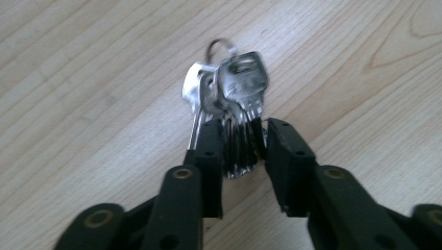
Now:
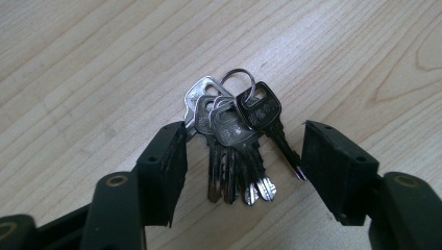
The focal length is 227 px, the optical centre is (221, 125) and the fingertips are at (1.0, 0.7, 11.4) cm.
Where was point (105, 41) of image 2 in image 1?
[103, 7]
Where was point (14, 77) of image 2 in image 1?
[7, 44]
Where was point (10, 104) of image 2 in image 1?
[5, 71]
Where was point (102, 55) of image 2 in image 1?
[100, 21]
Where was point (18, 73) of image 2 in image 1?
[11, 39]
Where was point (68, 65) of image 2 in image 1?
[64, 31]
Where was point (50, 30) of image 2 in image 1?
out of view
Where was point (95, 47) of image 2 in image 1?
[92, 13]
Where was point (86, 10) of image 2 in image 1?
out of view
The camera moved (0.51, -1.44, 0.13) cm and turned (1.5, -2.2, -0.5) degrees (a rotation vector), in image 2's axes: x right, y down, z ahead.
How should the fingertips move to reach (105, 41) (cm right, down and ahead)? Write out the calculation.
Match in image 1: (103, 7)
Lens distortion: small
Without the rotation = (103, 7) rotated by (-1.5, 2.2, 0.5) degrees = (116, 16)
Shift in y = 16 − 41 = -25 px
Pixels from centre = 16 − 125 = -109 px
Depth = (focal length × move down − pixels from centre × move ahead) / shift = (227 × (-1.44) − (-109) × 0.13) / (-25) = (-326.88 − (-14.17)) / (-25) = -312.71 / (-25) = 12.5 cm
Right of the camera = (x − centre x) × depth / focal length = (105 − 221) × 12.5 / 227 = -6.4 cm
Down from the camera = (y − centre y) × depth / focal length = (41 − 125) × 12.5 / 227 = -4.6 cm
Offset = (right, down, depth) − fingertips = (-6.4, -4.6, 12.5) − (1.0, 0.7, 11.4) = (-7.4, -5.3, 1.1) cm
Between the fingers? no
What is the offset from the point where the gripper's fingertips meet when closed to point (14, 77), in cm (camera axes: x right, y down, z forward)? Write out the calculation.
Match in image 1: (7, 44)
Lens distortion: small
Without the rotation = (7, 44) rotated by (-1.5, 2.2, 0.5) degrees = (25, 52)
Shift in y = 52 − 77 = -25 px
Pixels from centre = 52 − 125 = -73 px
Depth = (focal length × move down − pixels from centre × move ahead) / shift = (227 × (-1.44) − (-73) × 0.13) / (-25) = (-326.88 − (-9.49)) / (-25) = -317.39 / (-25) = 12.7 cm
Right of the camera = (x − centre x) × depth / focal length = (14 − 221) × 12.7 / 227 = -11.6 cm
Down from the camera = (y − centre y) × depth / focal length = (77 − 125) × 12.7 / 227 = -2.7 cm
Offset = (right, down, depth) − fingertips = (-11.6, -2.7, 12.7) − (1.0, 0.7, 11.4) = (-12.6, -3.4, 1.3) cm
Between the fingers? no
